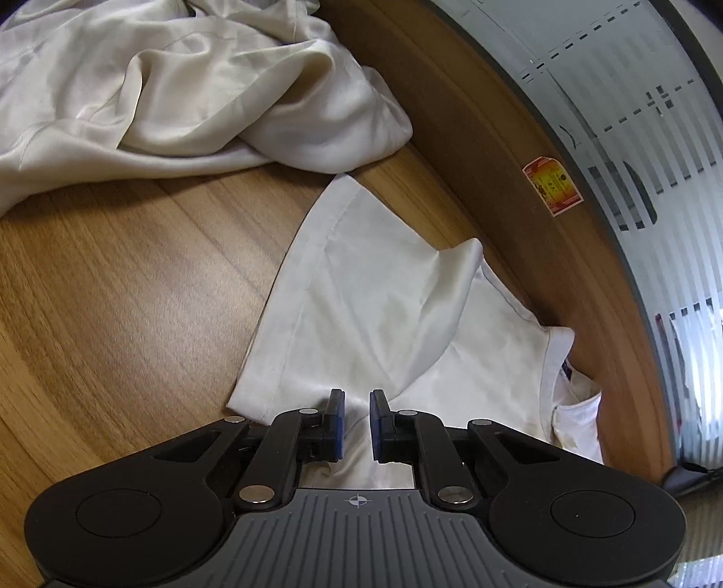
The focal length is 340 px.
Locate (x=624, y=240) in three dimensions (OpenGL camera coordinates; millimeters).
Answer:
(306, 66, -280)

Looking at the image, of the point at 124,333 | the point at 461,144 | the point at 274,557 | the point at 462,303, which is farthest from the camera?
the point at 461,144

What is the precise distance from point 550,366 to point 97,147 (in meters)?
0.433

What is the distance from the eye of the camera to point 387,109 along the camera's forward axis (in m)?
0.268

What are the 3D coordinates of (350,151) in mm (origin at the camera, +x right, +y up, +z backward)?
(-3, 109, -230)

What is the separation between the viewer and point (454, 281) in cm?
25.9

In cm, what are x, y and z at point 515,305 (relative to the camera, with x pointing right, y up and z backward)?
(17.7, -0.8, -33.4)

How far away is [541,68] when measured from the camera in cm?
23.1

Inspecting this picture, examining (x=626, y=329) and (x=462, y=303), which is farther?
(x=626, y=329)

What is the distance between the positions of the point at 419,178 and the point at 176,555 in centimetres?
34.3

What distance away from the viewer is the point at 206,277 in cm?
16.2

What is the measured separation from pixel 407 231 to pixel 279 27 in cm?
21.7

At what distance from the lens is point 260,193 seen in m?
0.200

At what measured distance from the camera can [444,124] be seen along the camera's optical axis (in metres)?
0.316

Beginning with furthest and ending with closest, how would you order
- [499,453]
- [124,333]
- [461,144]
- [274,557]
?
1. [461,144]
2. [124,333]
3. [499,453]
4. [274,557]

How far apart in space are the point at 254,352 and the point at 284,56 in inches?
8.02

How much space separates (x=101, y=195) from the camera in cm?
13.6

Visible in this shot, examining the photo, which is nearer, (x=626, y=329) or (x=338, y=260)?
(x=338, y=260)

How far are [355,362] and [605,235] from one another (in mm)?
314

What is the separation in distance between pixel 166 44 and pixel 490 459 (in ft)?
0.881

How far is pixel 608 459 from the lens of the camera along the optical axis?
0.436m

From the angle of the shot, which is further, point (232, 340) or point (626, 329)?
point (626, 329)

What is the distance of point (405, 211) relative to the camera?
28.4 cm
